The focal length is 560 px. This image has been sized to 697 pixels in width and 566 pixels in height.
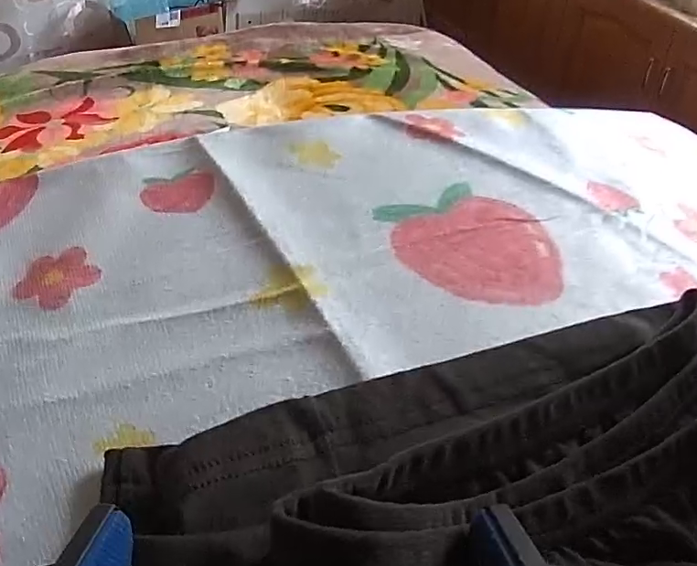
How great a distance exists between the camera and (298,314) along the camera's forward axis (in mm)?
200

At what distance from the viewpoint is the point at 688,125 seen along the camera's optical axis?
1.28 metres

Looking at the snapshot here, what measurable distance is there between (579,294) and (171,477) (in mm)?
177

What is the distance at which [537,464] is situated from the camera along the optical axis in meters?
0.14

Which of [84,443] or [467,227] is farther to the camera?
[467,227]

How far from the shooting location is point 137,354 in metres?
0.18

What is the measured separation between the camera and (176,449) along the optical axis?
0.14m

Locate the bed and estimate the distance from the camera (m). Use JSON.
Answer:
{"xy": [241, 272], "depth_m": 0.214}

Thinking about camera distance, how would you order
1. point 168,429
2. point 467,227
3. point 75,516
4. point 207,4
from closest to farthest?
point 75,516
point 168,429
point 467,227
point 207,4

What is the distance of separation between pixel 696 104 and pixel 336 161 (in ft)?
4.59

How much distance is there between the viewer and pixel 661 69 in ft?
4.29

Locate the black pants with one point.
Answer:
(496, 492)

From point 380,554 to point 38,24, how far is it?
1.99 metres

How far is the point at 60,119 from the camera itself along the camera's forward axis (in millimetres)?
900

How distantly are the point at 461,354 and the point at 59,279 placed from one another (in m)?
0.16

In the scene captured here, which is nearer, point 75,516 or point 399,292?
point 75,516

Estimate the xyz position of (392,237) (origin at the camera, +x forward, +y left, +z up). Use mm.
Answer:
(239, -19, 20)

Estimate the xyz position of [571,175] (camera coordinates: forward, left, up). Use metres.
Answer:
(0.305, -0.127, 0.065)

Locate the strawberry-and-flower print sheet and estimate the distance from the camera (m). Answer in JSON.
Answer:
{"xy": [478, 237], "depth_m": 0.247}

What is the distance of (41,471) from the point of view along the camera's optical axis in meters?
0.14
